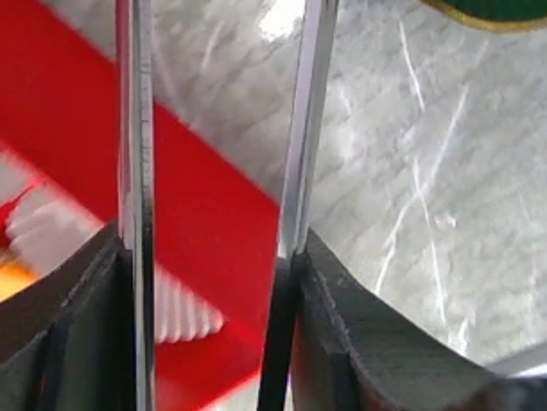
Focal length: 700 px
Q1. If you measured from the camera, would the spot at (65, 178) or the spot at (413, 201) be closer?
A1. the spot at (65, 178)

Q2. If you measured from the camera, would the spot at (384, 381) or the spot at (234, 167) be closer?
A2. the spot at (384, 381)

Q3. If you measured from the camera, would the spot at (513, 356) or the spot at (386, 4) be closer?
A3. the spot at (386, 4)

Q4. How far from the camera would you say the spot at (228, 341) is (centimetres)? Round it.
A4. ~24 centimeters

Q5. What's the spatial distance between the spot at (413, 201) and the spot at (65, 178) (centimetres)? Round it.
A5. ~13 centimeters

